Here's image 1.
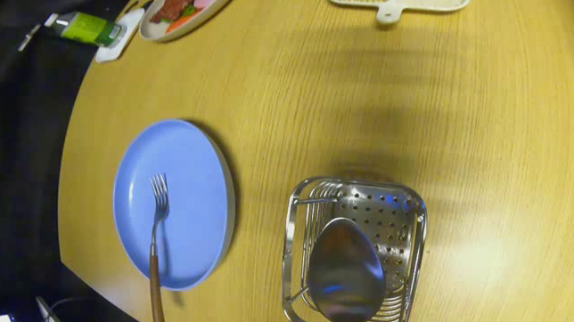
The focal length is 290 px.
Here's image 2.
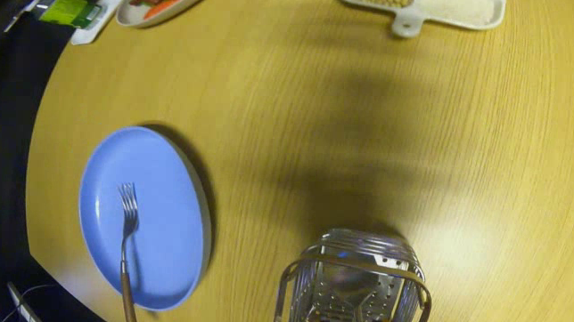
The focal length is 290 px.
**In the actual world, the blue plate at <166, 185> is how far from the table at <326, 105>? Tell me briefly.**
I'd say 17.5 centimeters.

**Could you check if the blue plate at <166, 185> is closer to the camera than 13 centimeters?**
Nope.

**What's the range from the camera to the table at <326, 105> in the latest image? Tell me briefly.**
Looks like 23.6 centimeters.

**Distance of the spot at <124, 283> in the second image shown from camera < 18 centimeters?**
Nope.

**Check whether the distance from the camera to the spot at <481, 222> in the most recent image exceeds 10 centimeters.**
Yep.

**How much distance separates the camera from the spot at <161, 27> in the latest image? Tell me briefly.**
It's 32.1 centimeters away.

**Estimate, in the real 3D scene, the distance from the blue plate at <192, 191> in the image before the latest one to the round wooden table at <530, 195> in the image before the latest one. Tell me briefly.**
I'd say 33.9 centimeters.

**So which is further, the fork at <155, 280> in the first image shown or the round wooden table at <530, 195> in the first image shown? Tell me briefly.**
Farther: the fork

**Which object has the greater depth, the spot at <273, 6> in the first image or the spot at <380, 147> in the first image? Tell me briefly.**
That's the spot at <273, 6> in the first image.

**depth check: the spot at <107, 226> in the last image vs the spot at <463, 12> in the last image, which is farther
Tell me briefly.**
The farther one is the spot at <107, 226> in the last image.

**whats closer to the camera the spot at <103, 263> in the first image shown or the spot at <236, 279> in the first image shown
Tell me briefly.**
The spot at <236, 279> in the first image shown is closer to the camera.

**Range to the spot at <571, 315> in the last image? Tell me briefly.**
The spot at <571, 315> in the last image sits about 13.4 centimeters away.

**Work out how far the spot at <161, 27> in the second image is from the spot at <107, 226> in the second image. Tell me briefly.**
Approximately 29.2 centimeters.

